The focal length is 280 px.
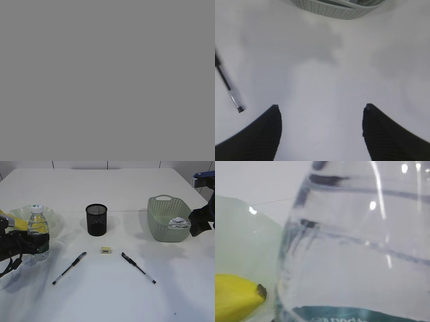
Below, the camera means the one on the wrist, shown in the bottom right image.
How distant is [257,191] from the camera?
392mm

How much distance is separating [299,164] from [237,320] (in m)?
0.355

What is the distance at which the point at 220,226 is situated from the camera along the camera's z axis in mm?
252

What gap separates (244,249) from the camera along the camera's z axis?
0.787 ft

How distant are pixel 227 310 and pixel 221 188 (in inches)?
10.06

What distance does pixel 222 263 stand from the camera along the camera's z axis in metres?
0.246

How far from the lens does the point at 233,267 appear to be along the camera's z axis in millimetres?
240

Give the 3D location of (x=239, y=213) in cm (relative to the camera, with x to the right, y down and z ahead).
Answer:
(-6.9, -2.3, 24.7)

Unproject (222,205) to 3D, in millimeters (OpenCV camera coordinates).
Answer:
(-85, -30, 254)

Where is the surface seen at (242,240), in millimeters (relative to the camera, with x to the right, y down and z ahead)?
(-66, 0, 242)

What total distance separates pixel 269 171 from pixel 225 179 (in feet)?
0.222

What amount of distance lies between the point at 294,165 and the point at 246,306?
13.62 inches

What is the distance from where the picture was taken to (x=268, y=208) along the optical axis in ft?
1.165

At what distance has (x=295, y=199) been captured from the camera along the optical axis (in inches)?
14.99

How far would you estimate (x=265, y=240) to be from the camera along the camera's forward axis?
234 millimetres

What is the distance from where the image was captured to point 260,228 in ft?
0.782
